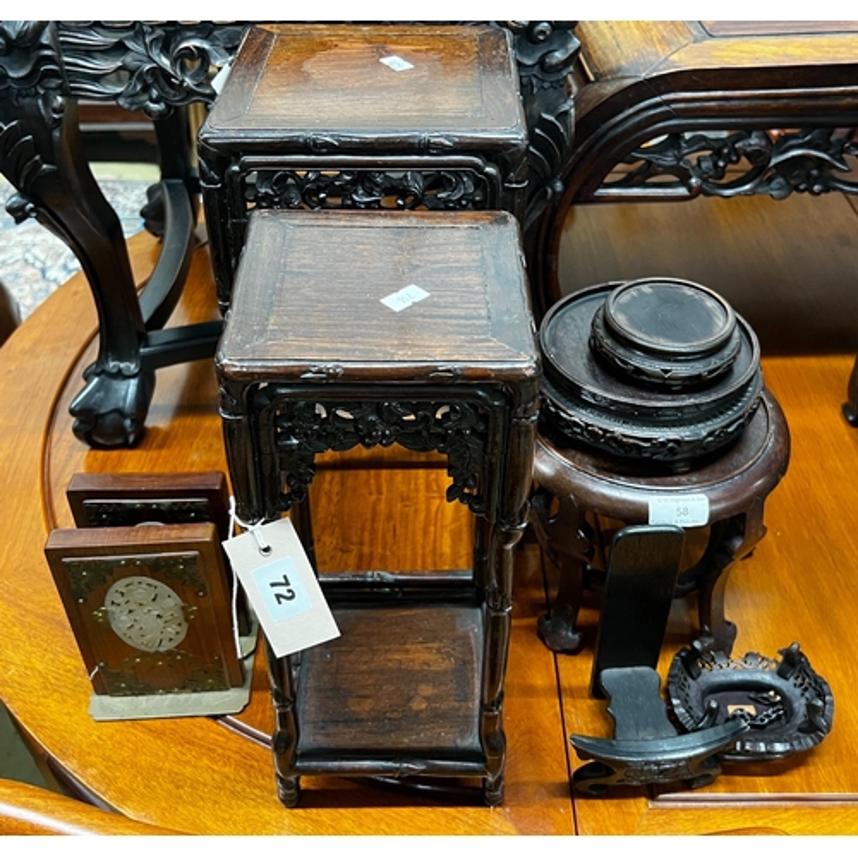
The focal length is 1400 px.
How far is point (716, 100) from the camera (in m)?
1.64
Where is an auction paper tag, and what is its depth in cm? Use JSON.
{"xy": [282, 587], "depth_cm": 120.6}
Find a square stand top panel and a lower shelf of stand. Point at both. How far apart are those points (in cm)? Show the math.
Square stand top panel: pixel (381, 301), depth ≈ 116.4 cm
Lower shelf of stand: pixel (393, 692), depth ≈ 142.4 cm
Difference across the image ≈ 37.3 cm
Depth difference = 142.4 − 116.4 = 26.0 cm
Total distance = √(difference across the image² + depth difference²) = √(37.3² + 26.0²) = 45.5 cm
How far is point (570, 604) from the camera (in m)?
1.52
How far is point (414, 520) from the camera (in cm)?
173.1
